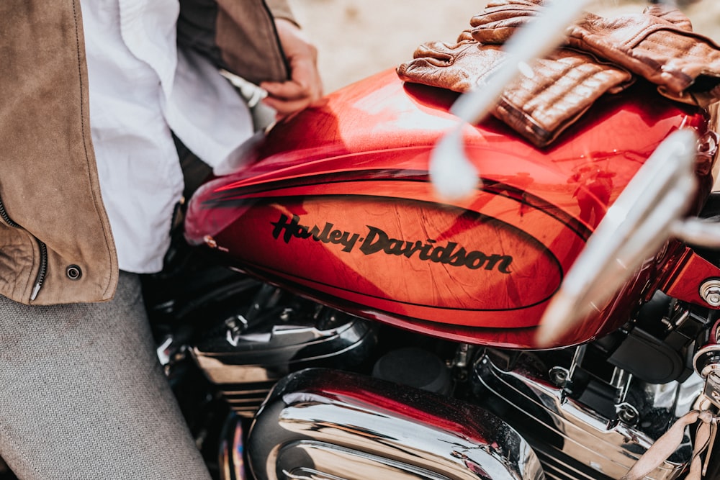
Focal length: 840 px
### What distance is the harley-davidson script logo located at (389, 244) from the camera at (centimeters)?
84.6

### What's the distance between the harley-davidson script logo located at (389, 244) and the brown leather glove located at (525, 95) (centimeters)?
19.8

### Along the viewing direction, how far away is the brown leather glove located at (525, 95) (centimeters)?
77.6

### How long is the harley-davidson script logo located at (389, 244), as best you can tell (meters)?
0.246

